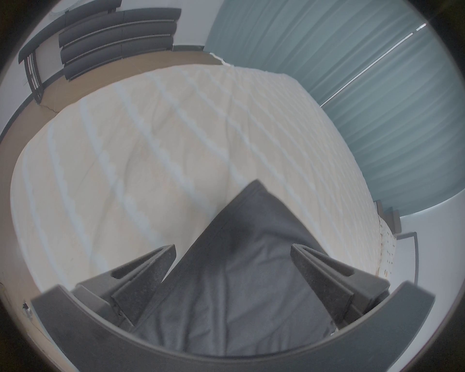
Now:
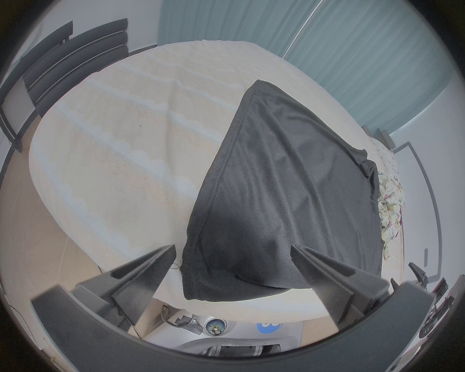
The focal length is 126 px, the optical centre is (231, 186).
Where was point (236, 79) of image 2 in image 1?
[217, 177]
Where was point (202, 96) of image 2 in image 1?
[137, 229]
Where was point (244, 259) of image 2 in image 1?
out of view
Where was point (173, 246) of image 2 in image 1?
on the gripper
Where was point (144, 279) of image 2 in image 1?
on the gripper
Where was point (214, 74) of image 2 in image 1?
[187, 162]
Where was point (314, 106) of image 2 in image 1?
[326, 208]
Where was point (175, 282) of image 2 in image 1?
out of view
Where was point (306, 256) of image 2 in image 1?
on the gripper
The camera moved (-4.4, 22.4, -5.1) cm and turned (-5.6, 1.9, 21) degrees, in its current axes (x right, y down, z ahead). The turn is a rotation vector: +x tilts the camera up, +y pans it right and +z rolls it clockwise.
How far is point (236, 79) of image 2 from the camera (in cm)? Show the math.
In image 1: (217, 177)
Lens distortion: too large to triangulate
Depth by eye ≈ 23.6 cm
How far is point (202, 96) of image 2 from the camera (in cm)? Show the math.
In image 1: (137, 229)
Lens distortion: too large to triangulate
Depth by eye ≈ 17.6 cm
